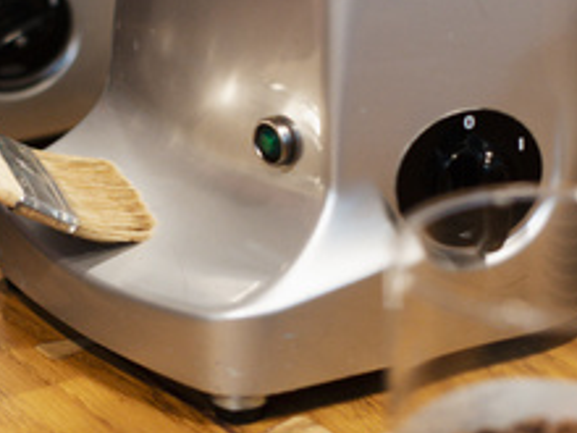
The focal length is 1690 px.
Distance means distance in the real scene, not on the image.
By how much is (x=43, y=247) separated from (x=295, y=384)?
0.13 metres

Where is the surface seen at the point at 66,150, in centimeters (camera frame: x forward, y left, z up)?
(76, 10, 3)

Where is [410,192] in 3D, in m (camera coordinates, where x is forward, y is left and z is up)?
(0.68, -0.05, 0.01)

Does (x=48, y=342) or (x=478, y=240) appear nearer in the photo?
(x=478, y=240)

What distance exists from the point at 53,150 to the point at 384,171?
0.57 ft

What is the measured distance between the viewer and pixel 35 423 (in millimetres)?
654

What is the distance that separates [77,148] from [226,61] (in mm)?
99

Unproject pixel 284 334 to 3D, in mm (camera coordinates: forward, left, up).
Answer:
(644, 2, -45)

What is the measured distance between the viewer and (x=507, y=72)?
0.67 metres

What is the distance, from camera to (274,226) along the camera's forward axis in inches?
26.5

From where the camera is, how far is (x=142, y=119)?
74 centimetres

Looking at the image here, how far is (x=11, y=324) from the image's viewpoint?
0.73 metres

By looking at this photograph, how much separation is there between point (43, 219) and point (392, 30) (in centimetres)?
15

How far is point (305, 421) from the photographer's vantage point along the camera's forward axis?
662 millimetres

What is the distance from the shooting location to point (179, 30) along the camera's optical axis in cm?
72

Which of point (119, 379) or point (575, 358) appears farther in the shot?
point (119, 379)

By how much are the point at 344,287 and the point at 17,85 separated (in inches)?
11.7

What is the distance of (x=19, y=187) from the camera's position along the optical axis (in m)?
0.64

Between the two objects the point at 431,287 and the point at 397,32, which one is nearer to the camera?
the point at 431,287

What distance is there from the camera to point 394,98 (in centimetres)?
66

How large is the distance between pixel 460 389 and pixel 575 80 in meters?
0.20
